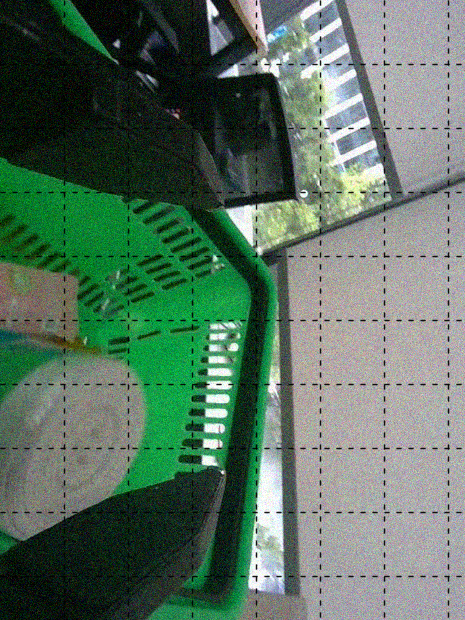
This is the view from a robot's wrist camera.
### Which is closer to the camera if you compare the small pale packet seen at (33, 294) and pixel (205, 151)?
pixel (205, 151)

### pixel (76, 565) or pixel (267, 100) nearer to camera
pixel (76, 565)

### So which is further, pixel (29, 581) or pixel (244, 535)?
pixel (244, 535)

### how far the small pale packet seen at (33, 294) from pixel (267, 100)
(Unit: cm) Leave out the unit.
95.7

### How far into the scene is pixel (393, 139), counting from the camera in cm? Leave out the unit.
99.4

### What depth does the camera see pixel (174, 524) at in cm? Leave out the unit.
7.8

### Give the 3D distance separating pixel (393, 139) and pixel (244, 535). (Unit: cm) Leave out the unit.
104.0

